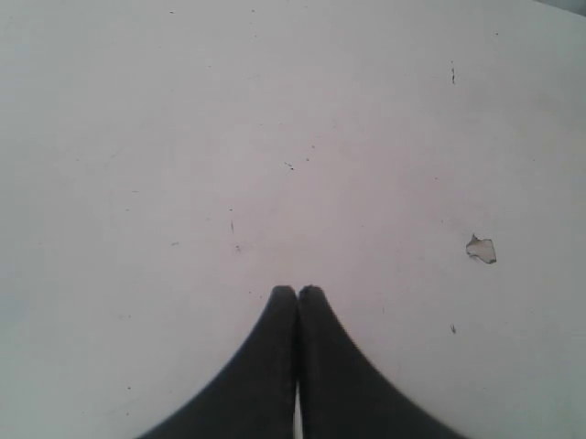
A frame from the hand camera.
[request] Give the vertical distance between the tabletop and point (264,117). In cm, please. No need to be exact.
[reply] 0 cm
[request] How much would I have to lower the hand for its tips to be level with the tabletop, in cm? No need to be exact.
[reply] 12 cm
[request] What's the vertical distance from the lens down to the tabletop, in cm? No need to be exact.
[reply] 22 cm
